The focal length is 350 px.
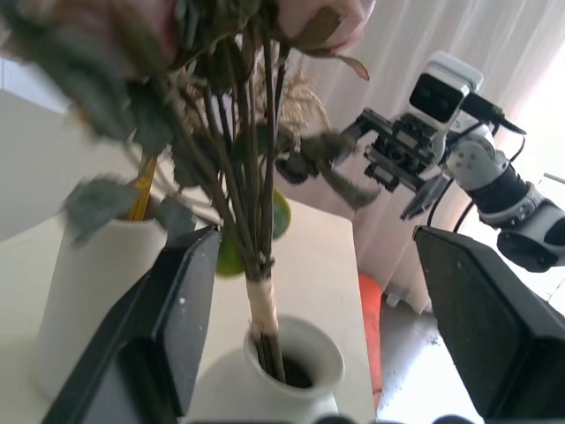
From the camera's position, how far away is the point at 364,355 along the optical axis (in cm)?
36.9

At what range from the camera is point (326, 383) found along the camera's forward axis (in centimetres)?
15.8

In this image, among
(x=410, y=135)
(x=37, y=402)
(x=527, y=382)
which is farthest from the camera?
(x=410, y=135)

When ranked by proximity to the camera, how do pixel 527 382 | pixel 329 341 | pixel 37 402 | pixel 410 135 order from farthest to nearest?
pixel 410 135
pixel 37 402
pixel 329 341
pixel 527 382

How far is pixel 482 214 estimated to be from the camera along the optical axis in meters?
0.39

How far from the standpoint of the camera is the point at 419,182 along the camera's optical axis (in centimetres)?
33.0

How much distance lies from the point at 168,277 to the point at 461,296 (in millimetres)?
63

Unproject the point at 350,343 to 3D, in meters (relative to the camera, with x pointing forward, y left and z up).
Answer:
(0.383, -0.075, -0.143)

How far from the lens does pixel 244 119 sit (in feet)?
0.45

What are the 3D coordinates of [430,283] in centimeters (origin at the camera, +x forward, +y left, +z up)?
(9.3, -4.0, -1.9)

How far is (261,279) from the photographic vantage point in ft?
0.52

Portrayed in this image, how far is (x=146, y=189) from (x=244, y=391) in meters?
0.14

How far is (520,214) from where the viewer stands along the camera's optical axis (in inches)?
14.39

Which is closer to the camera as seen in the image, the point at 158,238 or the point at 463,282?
the point at 463,282

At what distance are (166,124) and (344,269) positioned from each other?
451 mm

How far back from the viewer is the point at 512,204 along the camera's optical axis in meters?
0.37

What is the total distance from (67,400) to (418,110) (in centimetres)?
30.4

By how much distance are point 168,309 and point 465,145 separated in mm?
356

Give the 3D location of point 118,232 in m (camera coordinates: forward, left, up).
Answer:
(0.200, 0.094, -0.011)

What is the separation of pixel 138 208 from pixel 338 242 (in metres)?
0.45

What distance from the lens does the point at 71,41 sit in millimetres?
87

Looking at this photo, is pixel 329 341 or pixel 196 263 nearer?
pixel 196 263

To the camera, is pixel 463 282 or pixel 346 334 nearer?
pixel 463 282
